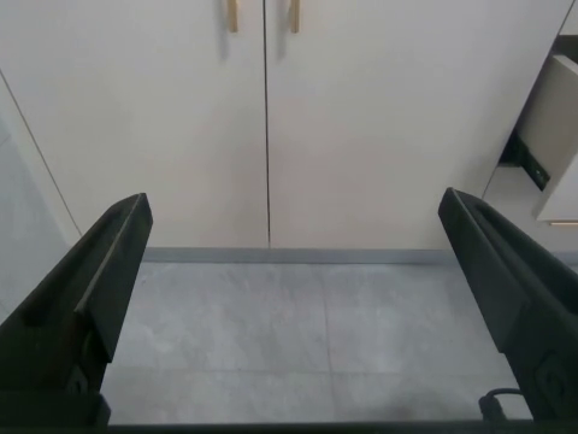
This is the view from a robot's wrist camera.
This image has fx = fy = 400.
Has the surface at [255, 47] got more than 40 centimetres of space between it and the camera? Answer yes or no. Yes.
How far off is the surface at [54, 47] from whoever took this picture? Relative to the camera, the surface at [54, 47] sits at a depth of 54.0 centimetres.
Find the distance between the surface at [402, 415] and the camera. The surface at [402, 415] lies at roughly 72.2 centimetres from the camera.
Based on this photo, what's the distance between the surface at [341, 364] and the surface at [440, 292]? The estimated distance from the surface at [440, 292] to the surface at [341, 364] is 30.8 centimetres.
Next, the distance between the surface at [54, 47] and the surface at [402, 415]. Going straight from the surface at [54, 47] to the surface at [402, 415] covers 83.3 centimetres.
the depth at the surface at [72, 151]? The surface at [72, 151] has a depth from the camera of 66.2 centimetres.
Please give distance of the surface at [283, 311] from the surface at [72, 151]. A string stretched from the surface at [283, 311] to the surface at [72, 151] would measure 53.5 centimetres.
